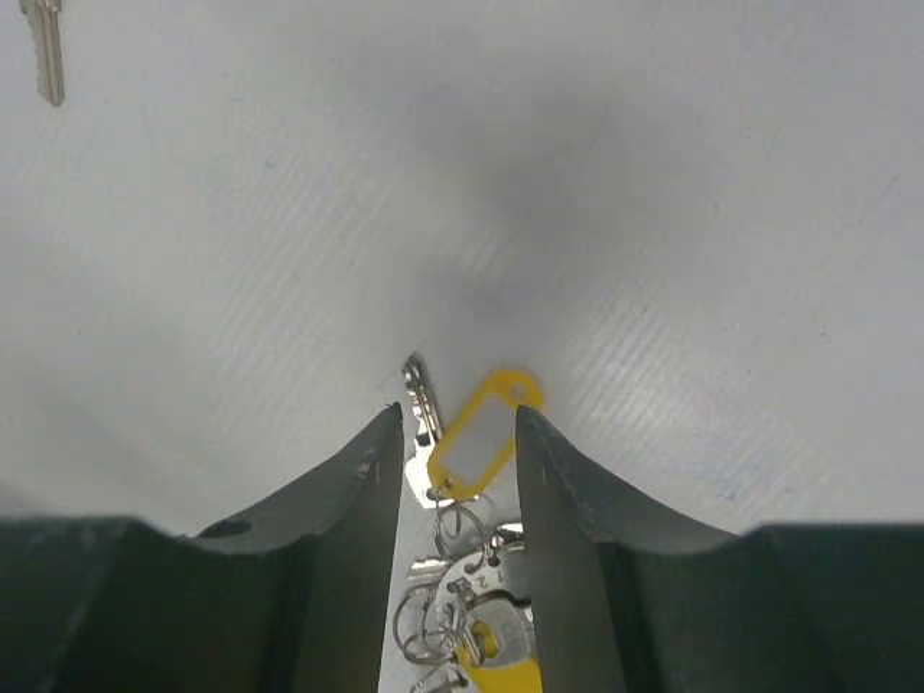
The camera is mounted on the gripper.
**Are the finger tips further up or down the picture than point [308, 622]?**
up

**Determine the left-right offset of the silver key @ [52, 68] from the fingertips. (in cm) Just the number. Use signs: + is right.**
-13.3

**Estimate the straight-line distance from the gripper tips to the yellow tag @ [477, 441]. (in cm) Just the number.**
4.3

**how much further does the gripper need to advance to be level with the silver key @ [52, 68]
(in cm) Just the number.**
10.7

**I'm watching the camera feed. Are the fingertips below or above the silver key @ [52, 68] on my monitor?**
below

